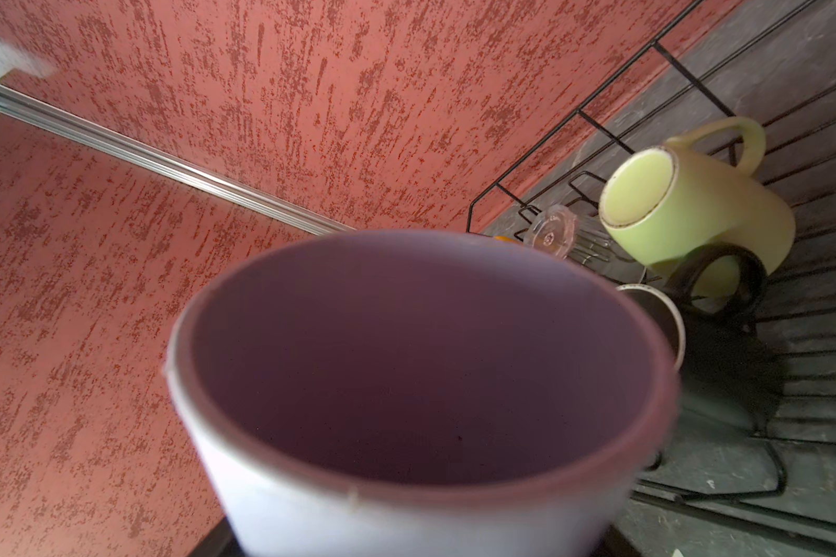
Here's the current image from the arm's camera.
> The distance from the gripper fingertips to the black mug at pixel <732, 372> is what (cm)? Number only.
22.2
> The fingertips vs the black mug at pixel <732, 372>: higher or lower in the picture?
Lower
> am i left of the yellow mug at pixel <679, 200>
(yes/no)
Yes
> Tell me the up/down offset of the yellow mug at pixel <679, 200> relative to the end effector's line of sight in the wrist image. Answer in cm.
up by 4.2
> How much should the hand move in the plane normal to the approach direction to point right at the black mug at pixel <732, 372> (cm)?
right by 19.0 / down by 3.9
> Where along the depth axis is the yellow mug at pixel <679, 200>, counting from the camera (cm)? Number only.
22.1
